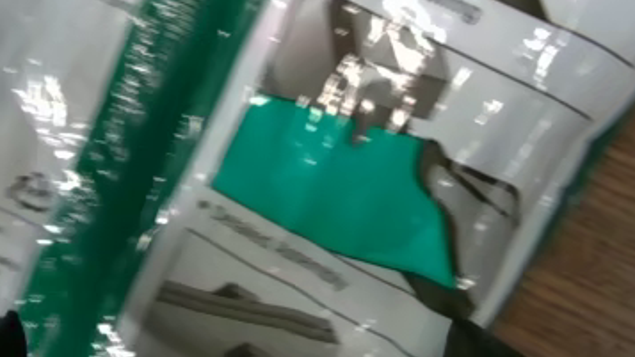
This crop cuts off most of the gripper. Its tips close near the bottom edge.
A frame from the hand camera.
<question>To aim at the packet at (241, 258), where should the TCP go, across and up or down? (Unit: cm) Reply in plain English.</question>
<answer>0.2 cm right and 0.9 cm up, roughly.</answer>
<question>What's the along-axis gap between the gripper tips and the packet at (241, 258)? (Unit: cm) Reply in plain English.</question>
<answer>1.2 cm from the fingertips.</answer>
